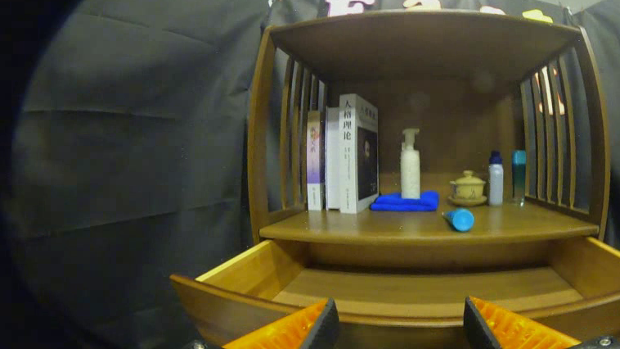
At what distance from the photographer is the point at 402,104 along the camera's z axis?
65.7cm

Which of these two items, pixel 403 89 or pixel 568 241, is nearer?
pixel 568 241

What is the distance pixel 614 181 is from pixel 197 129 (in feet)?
5.619

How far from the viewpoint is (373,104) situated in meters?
0.687

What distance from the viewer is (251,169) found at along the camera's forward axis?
1.328ft

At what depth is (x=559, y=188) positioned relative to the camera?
13.29 inches

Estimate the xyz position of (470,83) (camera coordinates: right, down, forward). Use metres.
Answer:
(0.404, -0.293, 0.583)

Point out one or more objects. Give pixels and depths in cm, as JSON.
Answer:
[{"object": "blue tube", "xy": [460, 219], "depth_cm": 31.9}, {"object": "drawer", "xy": [432, 293], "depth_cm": 34.2}, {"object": "desk", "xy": [375, 228], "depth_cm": 38.5}]

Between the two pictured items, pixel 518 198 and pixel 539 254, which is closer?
pixel 539 254

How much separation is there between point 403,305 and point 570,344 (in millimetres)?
318

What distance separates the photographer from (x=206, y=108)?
0.991m

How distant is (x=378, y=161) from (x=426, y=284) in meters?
0.395

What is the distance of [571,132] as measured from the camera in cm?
28.8

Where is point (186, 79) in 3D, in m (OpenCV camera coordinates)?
(-0.521, -0.415, 0.909)

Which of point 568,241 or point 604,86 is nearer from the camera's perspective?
point 568,241

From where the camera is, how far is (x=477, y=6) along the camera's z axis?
885 millimetres

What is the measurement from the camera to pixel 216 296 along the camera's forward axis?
7.42 inches

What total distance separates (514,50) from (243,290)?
25.89 inches
